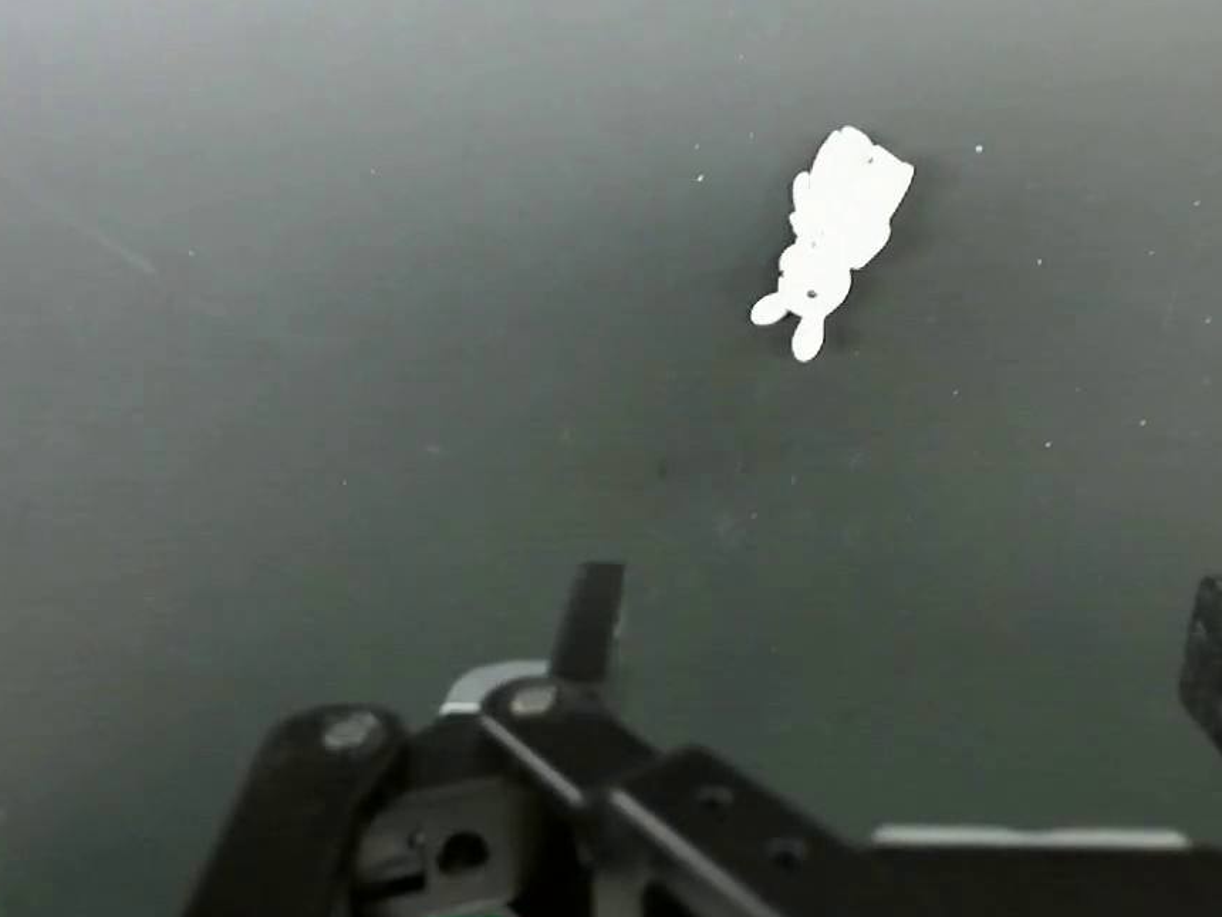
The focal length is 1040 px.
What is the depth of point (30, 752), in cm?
63.6
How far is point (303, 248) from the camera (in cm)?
47.9
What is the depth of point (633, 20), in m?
0.430
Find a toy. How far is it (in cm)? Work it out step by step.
Position in the image: (849, 208)
Opposite edges: (769, 324), (880, 147)
Size in the image = √((880 - 769)² + (324 - 147)²) = 209 px
Physical size ≈ 9.3 cm
Depth = focal length × physical size / size in the image = 1040 × 9.3 / 209 = 46.3 cm
